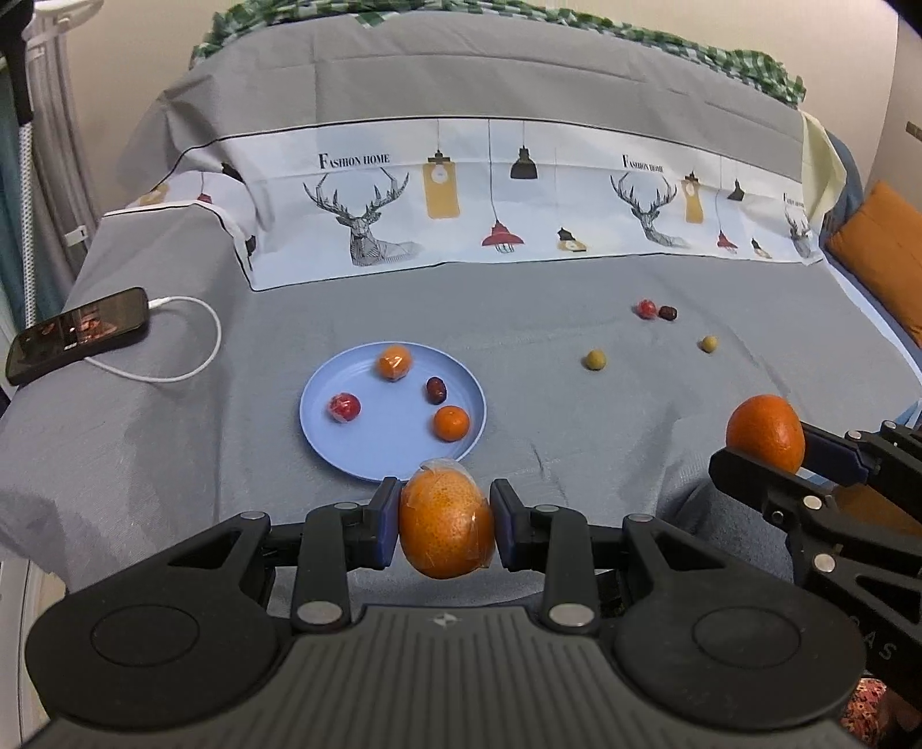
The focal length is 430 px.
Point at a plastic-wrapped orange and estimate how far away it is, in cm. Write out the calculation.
Position in the image: (395, 360)
Edges: (385, 378), (405, 346)
Apparent span = √((405 − 385)² + (378 − 346)²) = 38 px
Real span ≈ 4.3 cm
Distance from the camera = focal length × real span / apparent span = 430 × 4.3 / 38 = 48.7 cm
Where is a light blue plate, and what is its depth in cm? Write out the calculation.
Position in the image: (389, 438)
Edges: (299, 411), (485, 411)
Apparent span = 485 − 299 = 186 px
Real span ≈ 19.7 cm
Distance from the camera = focal length × real span / apparent span = 430 × 19.7 / 186 = 45.5 cm
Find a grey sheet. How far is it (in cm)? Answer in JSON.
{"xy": [113, 469], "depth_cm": 23.0}
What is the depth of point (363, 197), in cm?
69.7
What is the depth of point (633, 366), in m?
0.544
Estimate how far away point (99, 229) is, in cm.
41.8
